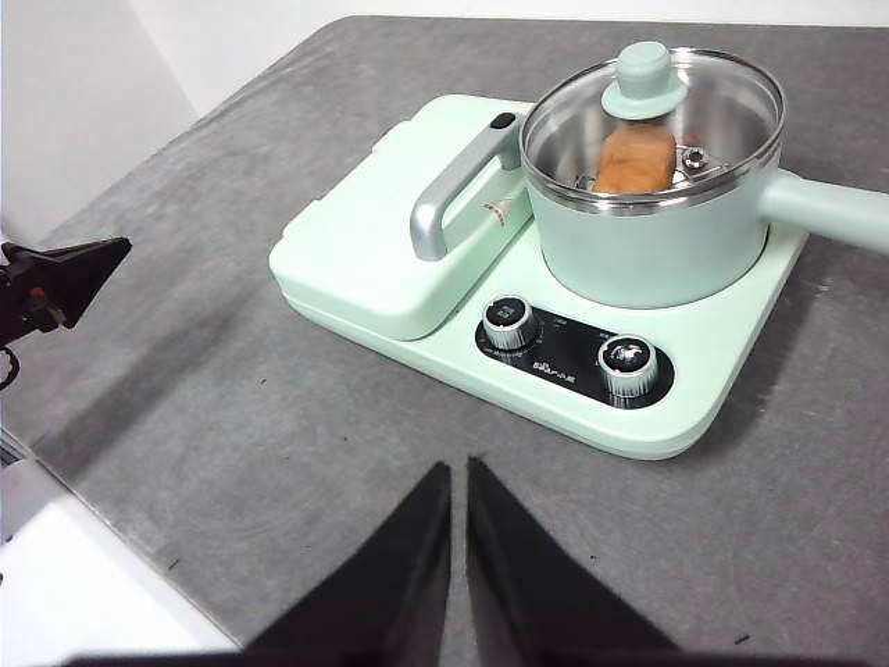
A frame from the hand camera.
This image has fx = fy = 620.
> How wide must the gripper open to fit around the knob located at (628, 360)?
3.2 centimetres
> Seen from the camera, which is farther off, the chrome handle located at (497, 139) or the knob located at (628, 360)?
the chrome handle
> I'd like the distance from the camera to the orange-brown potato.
37.6 centimetres
